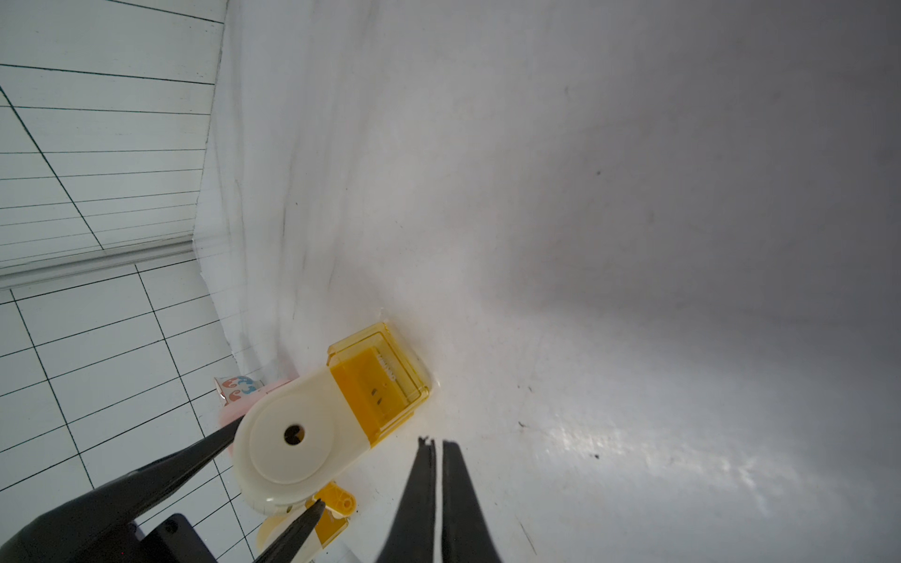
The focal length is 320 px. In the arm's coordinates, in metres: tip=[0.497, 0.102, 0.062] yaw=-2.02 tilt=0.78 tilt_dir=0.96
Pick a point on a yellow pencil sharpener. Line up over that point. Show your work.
Yellow pencil sharpener: at (292, 439)
Spot straight below the gripper: (519, 390)
Offset right in the picture ≈ -0.077 m
Offset up in the picture ≈ -0.033 m
Picture right, in the arm's axes = (cos(yaw), sin(yaw)) = (cos(-2.02), sin(-2.02)) = (-0.434, -0.901)
Picture up, in the arm's axes = (-sin(yaw), cos(yaw)) = (0.901, -0.434)
Move = offset right × picture right + offset up × picture up = -0.077 × (-0.434, -0.901) + (-0.033) × (0.901, -0.434) = (0.004, 0.084) m
New position = tip + move = (0.497, 0.102) + (0.004, 0.084) = (0.501, 0.186) m
Distance to move = √(0.004² + 0.084²) = 0.084 m
Lined up already (within 0.02 m)? 0.084 ≥ 0.02, so no
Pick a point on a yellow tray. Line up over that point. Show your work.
Yellow tray: at (390, 373)
Spot straight below the gripper: (519, 390)
Offset right in the picture ≈ -0.067 m
Offset up in the picture ≈ -0.019 m (measured in the arm's xy plane; from this camera angle, the point appears above the landing spot)
Picture right, in the arm's axes = (cos(yaw), sin(yaw)) = (cos(-2.02), sin(-2.02)) = (-0.434, -0.901)
Picture up, in the arm's axes = (-sin(yaw), cos(yaw)) = (0.901, -0.434)
Move = offset right × picture right + offset up × picture up = -0.067 × (-0.434, -0.901) + (-0.019) × (0.901, -0.434) = (0.012, 0.069) m
New position = tip + move = (0.497, 0.102) + (0.012, 0.069) = (0.509, 0.171) m
Distance to move = √(0.012² + 0.069²) = 0.070 m
Lined up already (within 0.02 m)? 0.070 ≥ 0.02, so no
